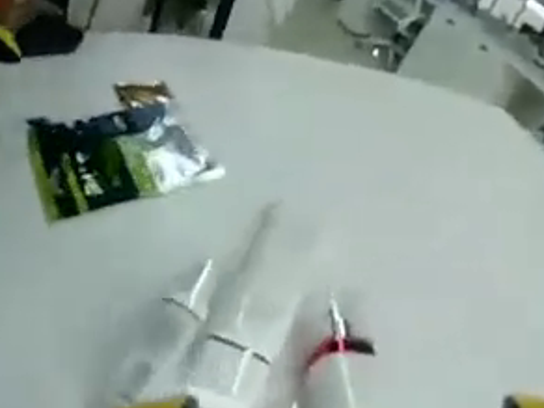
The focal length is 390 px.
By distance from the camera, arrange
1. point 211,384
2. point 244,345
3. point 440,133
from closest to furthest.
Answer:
point 211,384
point 244,345
point 440,133

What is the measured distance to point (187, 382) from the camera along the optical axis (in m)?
0.19

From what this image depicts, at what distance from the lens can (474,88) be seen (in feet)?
8.11

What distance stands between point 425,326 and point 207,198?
215 millimetres

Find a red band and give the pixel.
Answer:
[345, 345]

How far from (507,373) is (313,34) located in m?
3.36

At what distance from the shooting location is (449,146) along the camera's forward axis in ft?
1.94

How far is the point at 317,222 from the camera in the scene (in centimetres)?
35.1

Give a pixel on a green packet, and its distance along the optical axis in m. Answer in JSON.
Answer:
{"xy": [107, 161], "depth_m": 0.319}

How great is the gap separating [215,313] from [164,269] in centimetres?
6.3

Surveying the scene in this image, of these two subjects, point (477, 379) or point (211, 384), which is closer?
point (211, 384)

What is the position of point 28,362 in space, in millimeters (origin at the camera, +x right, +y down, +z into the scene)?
(-149, 87, 186)

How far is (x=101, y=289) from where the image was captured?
239 mm

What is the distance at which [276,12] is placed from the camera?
202.7 cm

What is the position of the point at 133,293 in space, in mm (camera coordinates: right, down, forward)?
(-94, 57, 245)

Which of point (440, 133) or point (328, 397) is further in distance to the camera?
point (440, 133)

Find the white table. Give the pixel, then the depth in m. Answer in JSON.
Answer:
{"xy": [498, 258], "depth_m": 0.413}

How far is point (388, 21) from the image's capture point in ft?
10.72

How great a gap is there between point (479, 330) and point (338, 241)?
16.1 cm

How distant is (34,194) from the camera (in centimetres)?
27.1
